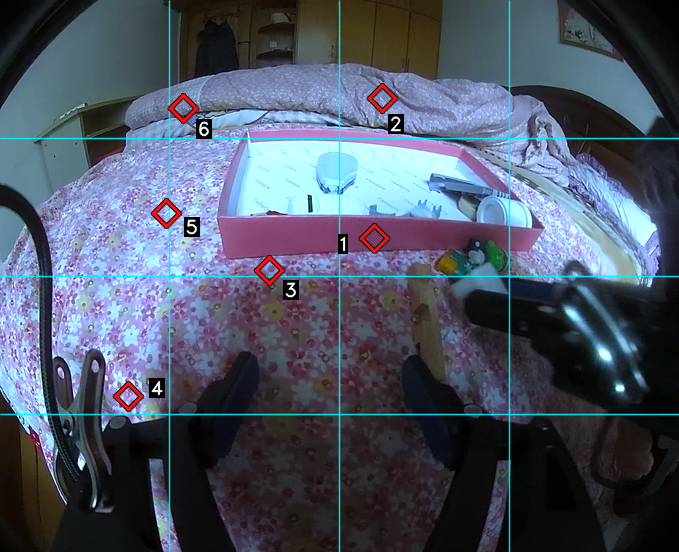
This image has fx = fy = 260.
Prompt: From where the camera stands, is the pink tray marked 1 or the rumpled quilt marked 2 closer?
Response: In the depth comparison of the pink tray marked 1 and the rumpled quilt marked 2, the closer one is the pink tray.

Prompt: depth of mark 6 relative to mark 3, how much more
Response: The difference in camera distance, mark 6 minus mark 3, is 391 millimetres.

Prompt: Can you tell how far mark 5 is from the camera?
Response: From where the picture was taken, mark 5 is about 192 millimetres away.

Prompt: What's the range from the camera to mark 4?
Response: The z-distance from the camera to mark 4 is 95 millimetres.

